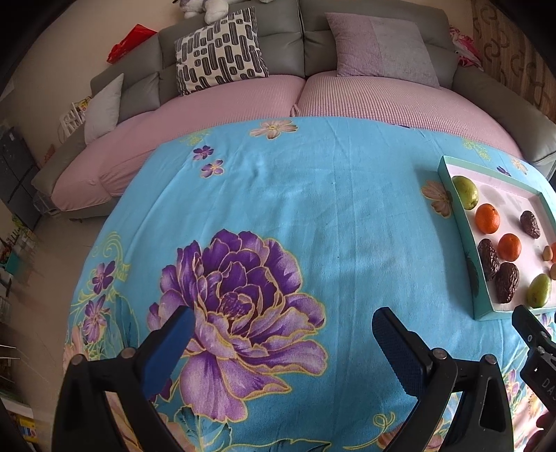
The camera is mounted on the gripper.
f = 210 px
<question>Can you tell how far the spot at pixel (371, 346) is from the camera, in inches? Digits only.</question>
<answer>6</answer>
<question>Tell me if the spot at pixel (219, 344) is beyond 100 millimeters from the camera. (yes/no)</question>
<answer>Yes.</answer>
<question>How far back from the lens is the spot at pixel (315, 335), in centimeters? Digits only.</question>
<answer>17</answer>
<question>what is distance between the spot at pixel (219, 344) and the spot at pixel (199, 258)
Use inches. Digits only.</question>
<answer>4</answer>
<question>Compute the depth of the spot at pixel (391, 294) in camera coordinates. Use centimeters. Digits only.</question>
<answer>17</answer>
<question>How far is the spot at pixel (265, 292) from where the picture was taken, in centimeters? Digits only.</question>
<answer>19</answer>
